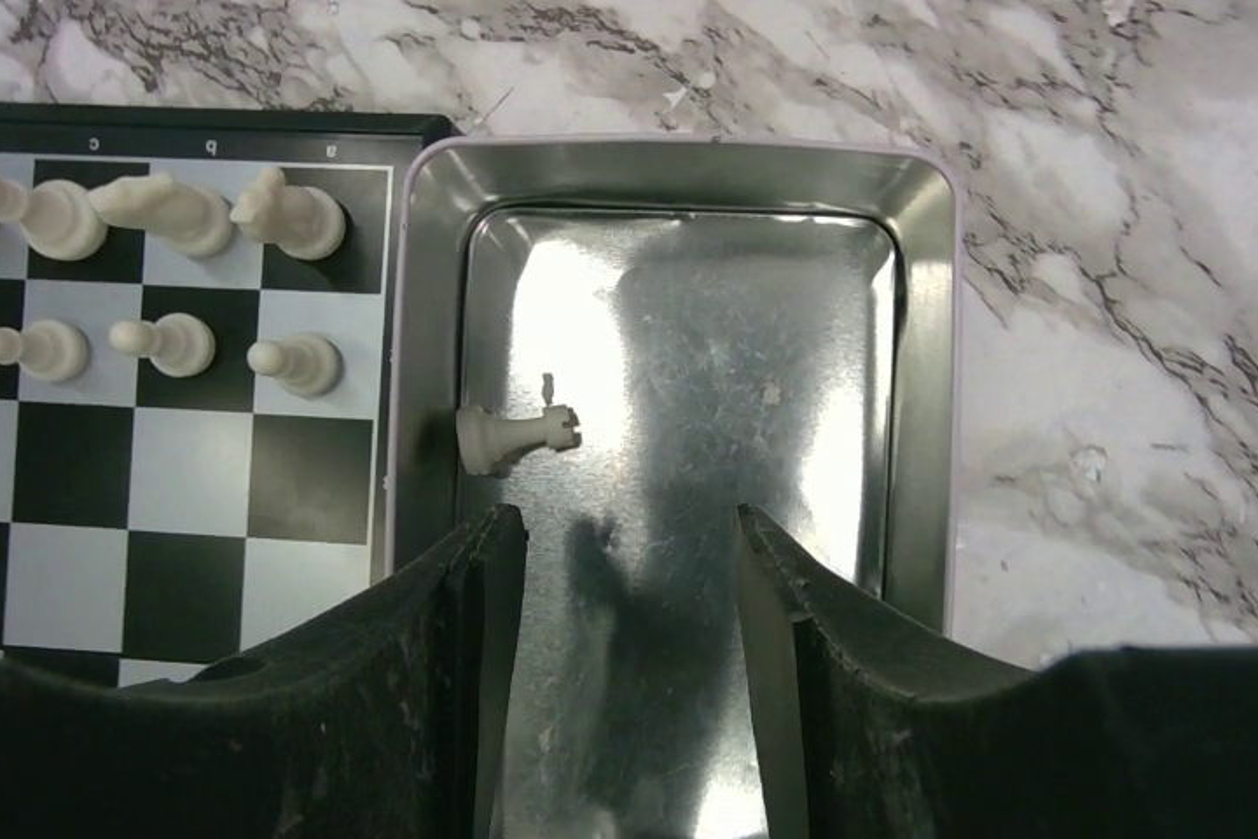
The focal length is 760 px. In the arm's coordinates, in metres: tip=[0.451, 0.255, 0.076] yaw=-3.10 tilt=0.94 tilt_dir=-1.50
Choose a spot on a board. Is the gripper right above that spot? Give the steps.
Board: pixel (145, 507)
Spot straight below the gripper: (641, 509)
Offset right in the image ≈ -0.127 m
Offset up in the image ≈ 0.001 m
Image right, in the arm's axes = (cos(yaw), sin(yaw)) = (cos(-3.10), sin(-3.10)) = (-0.999, -0.042)
Image up, in the arm's axes = (-sin(yaw), cos(yaw)) = (0.042, -0.999)
Move = offset right × image right + offset up × image up = -0.127 × (-0.999, -0.042) + 0.001 × (0.042, -0.999) = (0.127, 0.004) m
New position = tip + move = (0.451, 0.255) + (0.127, 0.004) = (0.578, 0.259) m
Distance to move = √(0.127² + 0.004²) = 0.127 m
Lined up (within 0.02 m)? 0.127 ≥ 0.02, so no
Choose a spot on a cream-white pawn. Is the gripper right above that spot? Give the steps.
Cream-white pawn: pixel (172, 341)
Spot straight below the gripper: (641, 509)
Offset right in the image ≈ -0.112 m
Offset up in the image ≈ 0.042 m
Image right, in the arm's axes = (cos(yaw), sin(yaw)) = (cos(-3.10), sin(-3.10)) = (-0.999, -0.042)
Image up, in the arm's axes = (-sin(yaw), cos(yaw)) = (0.042, -0.999)
Move = offset right × image right + offset up × image up = -0.112 × (-0.999, -0.042) + 0.042 × (0.042, -0.999) = (0.114, -0.037) m
New position = tip + move = (0.451, 0.255) + (0.114, -0.037) = (0.565, 0.218) m
Distance to move = √(0.114² + (-0.037)²) = 0.120 m
Lined up (within 0.02 m)? 0.120 ≥ 0.02, so no
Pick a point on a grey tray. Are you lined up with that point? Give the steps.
Grey tray: pixel (701, 280)
Spot straight below the gripper: (641, 509)
Offset right in the image ≈ 0.016 m
Offset up in the image ≈ 0.059 m
Image right, in the arm's axes = (cos(yaw), sin(yaw)) = (cos(-3.10), sin(-3.10)) = (-0.999, -0.042)
Image up, in the arm's axes = (-sin(yaw), cos(yaw)) = (0.042, -0.999)
Move = offset right × image right + offset up × image up = 0.016 × (-0.999, -0.042) + 0.059 × (0.042, -0.999) = (-0.014, -0.060) m
New position = tip + move = (0.451, 0.255) + (-0.014, -0.060) = (0.437, 0.195) m
Distance to move = √((-0.014)² + (-0.060)²) = 0.062 m
Lined up (within 0.02 m)? 0.062 ≥ 0.02, so no
